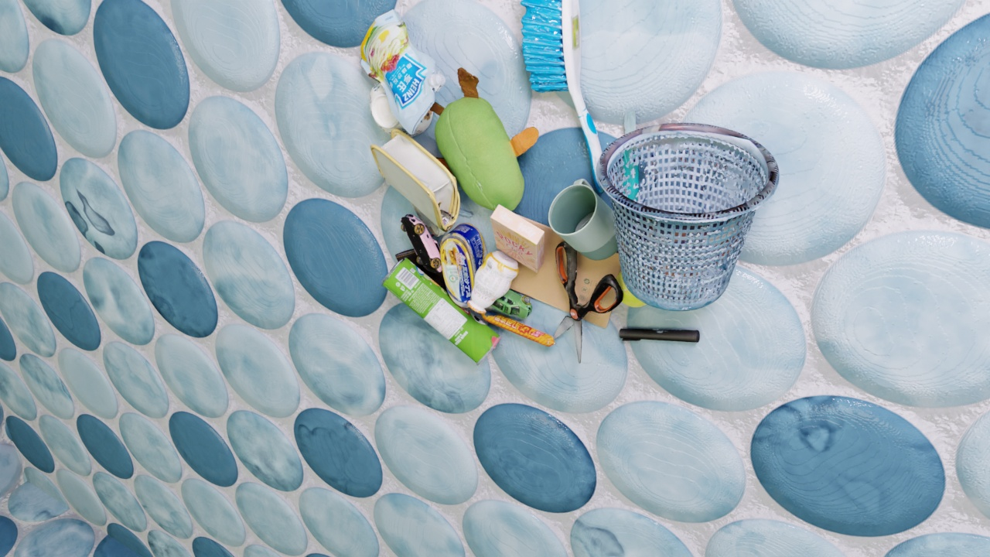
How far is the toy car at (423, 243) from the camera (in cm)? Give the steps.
Endpoints: (409, 214), (437, 273)
True span ≈ 11.7 cm
Span in pixels = √((437 - 409)² + (273 - 214)²) = 65 px
Focal length ≈ 710 px
Distance from the camera = focal length × true span / span in pixels = 710 × 11.7 / 65 = 127.8 cm
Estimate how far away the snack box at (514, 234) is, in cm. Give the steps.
Endpoints: (490, 219), (544, 251)
True span ≈ 9.9 cm
Span in pixels = √((544 - 490)² + (251 - 219)²) = 63 px
Distance from the camera = focal length × true span / span in pixels = 710 × 9.9 / 63 = 111.6 cm
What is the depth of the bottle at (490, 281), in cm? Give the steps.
Endpoints: (508, 256), (474, 310)
True span ≈ 11.0 cm
Span in pixels = √((508 - 474)² + (310 - 256)²) = 64 px
Distance from the camera = focal length × true span / span in pixels = 710 × 11.0 / 64 = 122.0 cm
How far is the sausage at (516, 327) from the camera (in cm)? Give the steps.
Endpoints: (480, 313), (555, 342)
True span ≈ 14.5 cm
Span in pixels = √((555 - 480)² + (342 - 313)²) = 80 px
Distance from the camera = focal length × true span / span in pixels = 710 × 14.5 / 80 = 128.7 cm
